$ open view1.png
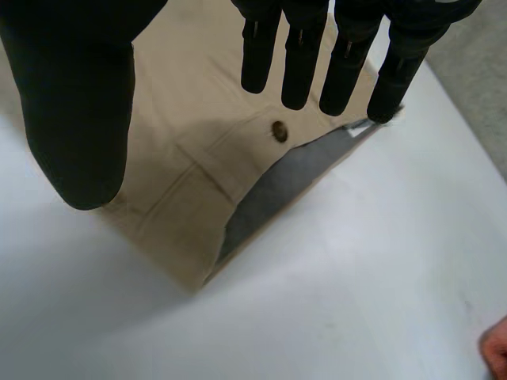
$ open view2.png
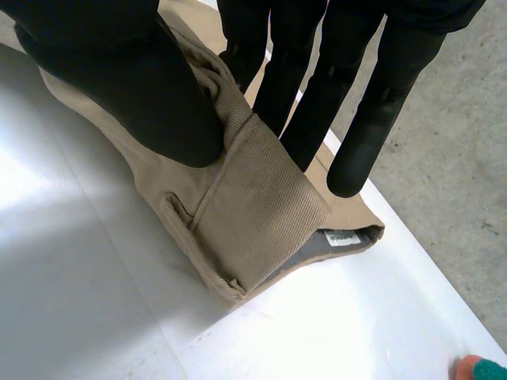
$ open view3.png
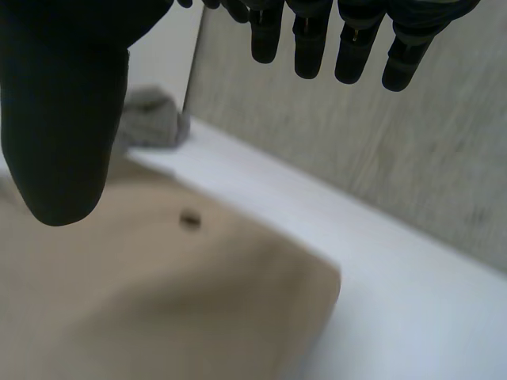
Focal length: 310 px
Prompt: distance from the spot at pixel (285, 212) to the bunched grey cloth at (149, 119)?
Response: approximately 32.3 cm

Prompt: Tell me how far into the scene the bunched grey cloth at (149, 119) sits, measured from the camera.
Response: approximately 59.8 cm

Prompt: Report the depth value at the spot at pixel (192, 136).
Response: approximately 73.2 cm

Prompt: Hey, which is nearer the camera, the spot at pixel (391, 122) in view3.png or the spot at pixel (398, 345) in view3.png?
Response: the spot at pixel (398, 345) in view3.png

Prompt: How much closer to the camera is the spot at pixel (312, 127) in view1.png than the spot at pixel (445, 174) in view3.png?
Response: 22.6 cm

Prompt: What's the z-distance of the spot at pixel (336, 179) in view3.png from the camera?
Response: approximately 67.2 cm

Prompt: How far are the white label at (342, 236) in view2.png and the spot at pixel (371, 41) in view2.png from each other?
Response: approximately 41.9 cm

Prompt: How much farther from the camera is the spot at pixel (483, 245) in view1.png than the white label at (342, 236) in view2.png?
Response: 6.1 cm

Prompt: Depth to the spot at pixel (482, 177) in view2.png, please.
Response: approximately 51.8 cm

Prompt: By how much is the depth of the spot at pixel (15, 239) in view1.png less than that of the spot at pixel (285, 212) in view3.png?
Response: 31.3 cm

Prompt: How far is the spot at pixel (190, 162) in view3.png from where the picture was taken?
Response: approximately 55.0 cm

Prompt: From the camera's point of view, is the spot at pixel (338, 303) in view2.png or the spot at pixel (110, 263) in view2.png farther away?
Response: the spot at pixel (338, 303) in view2.png

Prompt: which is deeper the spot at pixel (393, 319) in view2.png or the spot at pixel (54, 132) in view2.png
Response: the spot at pixel (393, 319) in view2.png

